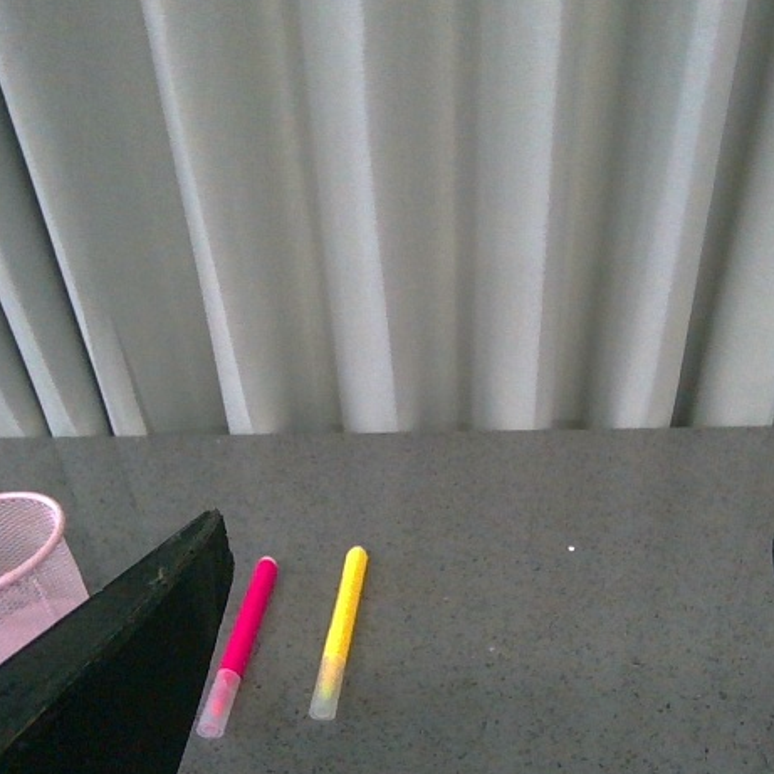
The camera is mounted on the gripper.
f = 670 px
**Question:** How should I move — left/right, up/down — so the gripper aims at the pink pen near <239, 640>?
A) 13.7 centimeters left; 28.8 centimeters up B) 13.7 centimeters right; 28.8 centimeters down C) 13.7 centimeters left; 28.8 centimeters down D) 13.7 centimeters right; 28.8 centimeters up
**Answer:** C

**Question:** How far forward along the gripper's pointing direction does the pink pen near <239, 640> sit relative to the gripper's fingertips?
A) 21.2 centimeters B) 33.4 centimeters
**Answer:** A

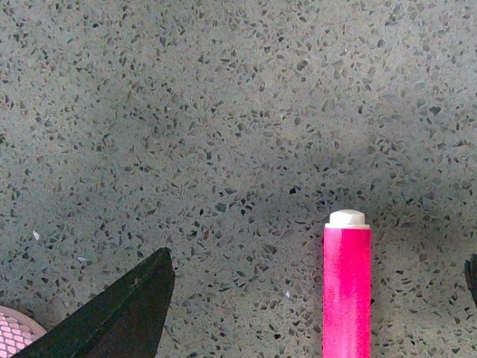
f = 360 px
**Question:** How should I move — left/right, up/down — so the gripper aims at the pink pen near <346, 311>?
A) 1.1 centimeters right; 2.0 centimeters up B) 1.1 centimeters right; 2.0 centimeters down
**Answer:** B

